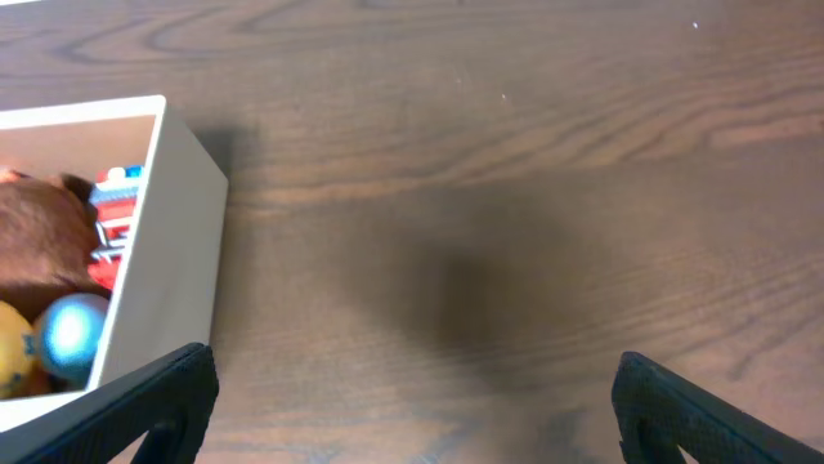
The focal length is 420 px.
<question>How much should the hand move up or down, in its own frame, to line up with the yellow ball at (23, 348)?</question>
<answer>In the end effector's frame, the vertical correction needed to align with the yellow ball at (23, 348) is 8.6 cm down.</answer>
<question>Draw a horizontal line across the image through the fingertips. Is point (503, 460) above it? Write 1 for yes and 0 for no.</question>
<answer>0.</answer>
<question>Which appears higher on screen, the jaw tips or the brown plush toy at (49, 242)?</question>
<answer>The brown plush toy at (49, 242) is higher in the photo.</answer>
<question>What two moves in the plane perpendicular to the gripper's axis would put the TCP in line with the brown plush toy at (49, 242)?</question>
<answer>In the gripper's own frame, pointing the fingers straight at the brown plush toy at (49, 242) calls for a shift of 23.1 cm left and 4.6 cm down.</answer>
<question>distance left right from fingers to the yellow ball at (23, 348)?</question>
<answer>Something like 21.7 cm left.</answer>
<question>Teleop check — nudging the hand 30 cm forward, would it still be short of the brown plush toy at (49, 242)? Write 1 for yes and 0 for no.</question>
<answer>0</answer>
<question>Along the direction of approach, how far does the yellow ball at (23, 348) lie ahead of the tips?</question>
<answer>The yellow ball at (23, 348) is 11.1 cm ahead.</answer>
